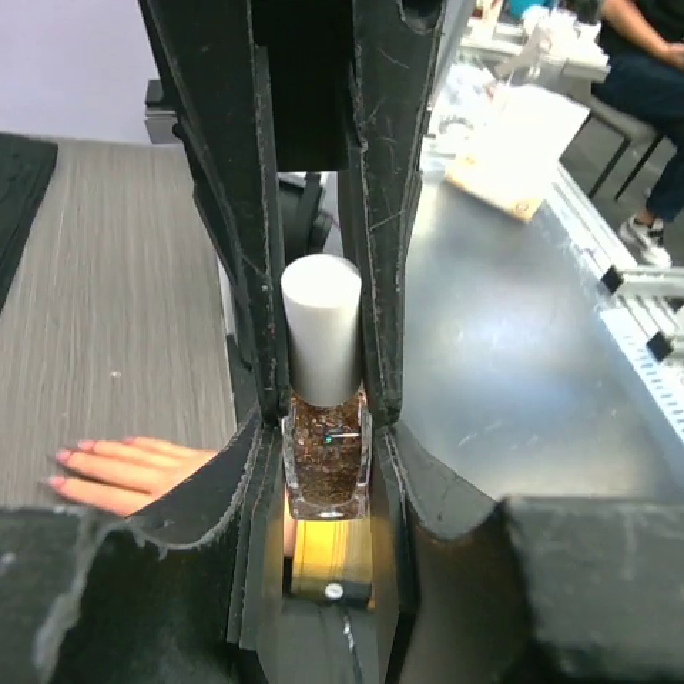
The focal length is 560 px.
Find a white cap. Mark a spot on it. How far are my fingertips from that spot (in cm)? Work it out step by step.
Where the fingertips would meet: pixel (326, 413), depth ~ 14.9 cm
White cap: pixel (319, 285), depth ~ 10.6 cm
Forward = object depth - fingertip depth = 10.6 - 14.9 = -4.3 cm
Right of the fingertips ~ 0.0 cm
Down from the fingertips ~ -2.9 cm
Distance = sqrt(forward**2 + right**2 + down**2) = sqrt((-4.3)**2 + 0.0**2 + (-2.9)**2) = 5.2 cm
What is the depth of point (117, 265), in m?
0.552
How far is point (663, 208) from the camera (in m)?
2.410
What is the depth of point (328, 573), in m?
0.373
